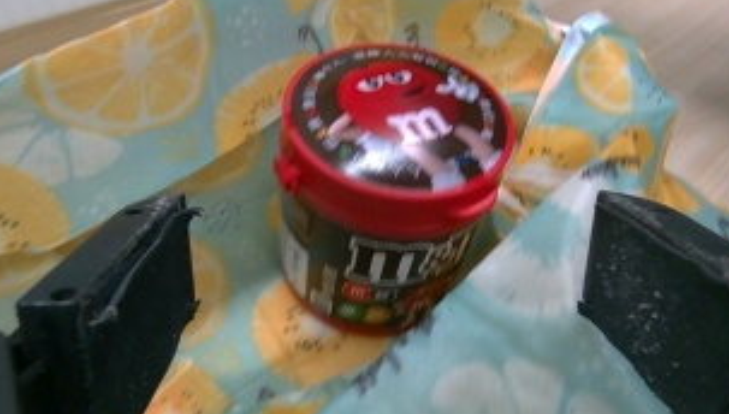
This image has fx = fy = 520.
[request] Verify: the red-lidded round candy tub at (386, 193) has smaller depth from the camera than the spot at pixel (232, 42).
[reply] Yes
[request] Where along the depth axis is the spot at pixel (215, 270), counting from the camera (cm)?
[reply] 16.7 cm
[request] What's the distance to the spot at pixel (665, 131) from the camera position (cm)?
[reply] 15.8 cm
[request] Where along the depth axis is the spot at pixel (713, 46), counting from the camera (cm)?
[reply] 35.8 cm
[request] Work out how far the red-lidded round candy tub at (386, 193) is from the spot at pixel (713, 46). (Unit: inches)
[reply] 13.9 in
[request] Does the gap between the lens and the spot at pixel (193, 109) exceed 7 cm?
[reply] Yes
